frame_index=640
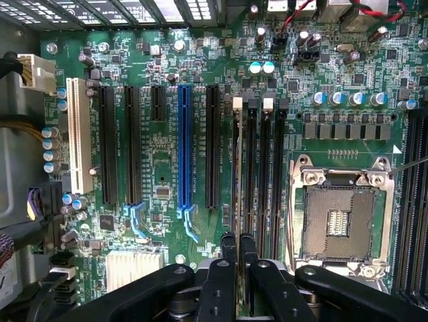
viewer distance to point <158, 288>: 9.0 centimeters.
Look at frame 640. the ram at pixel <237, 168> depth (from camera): 18.7 centimeters.
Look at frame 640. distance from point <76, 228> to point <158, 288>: 16.2 centimeters.
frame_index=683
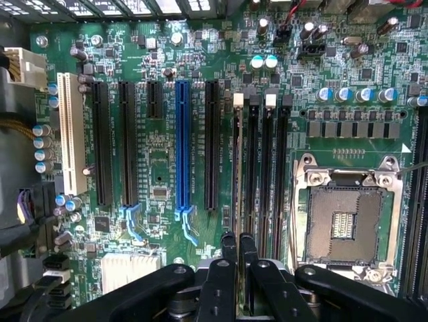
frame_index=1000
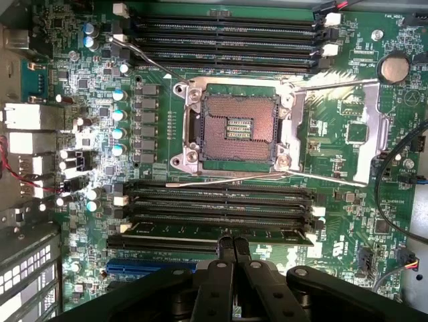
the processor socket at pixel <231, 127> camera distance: 20.3 centimeters.
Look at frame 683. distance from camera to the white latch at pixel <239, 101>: 16.7 centimeters.
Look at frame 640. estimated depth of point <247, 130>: 19.4 centimeters.
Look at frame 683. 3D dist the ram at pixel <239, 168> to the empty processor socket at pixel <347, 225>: 8.8 centimeters.
